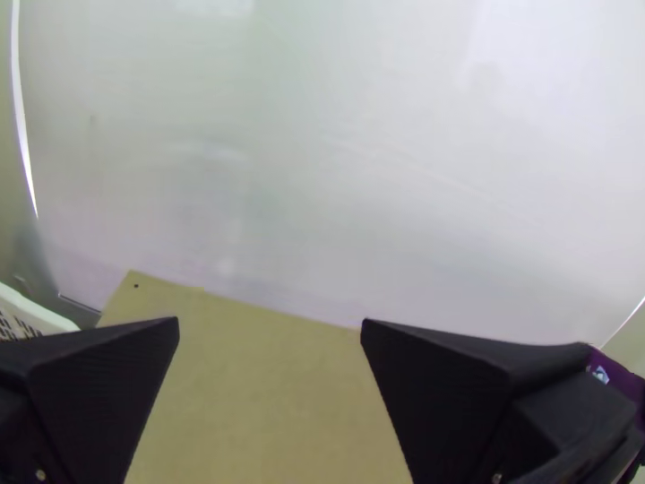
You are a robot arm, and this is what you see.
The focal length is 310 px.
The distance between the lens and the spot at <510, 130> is 38.7 centimetres.
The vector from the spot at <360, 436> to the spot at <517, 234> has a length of 43.6 centimetres.
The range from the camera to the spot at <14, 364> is 2.9 centimetres.
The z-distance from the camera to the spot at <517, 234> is 49.7 centimetres.
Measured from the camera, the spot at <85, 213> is 49.4 centimetres away.
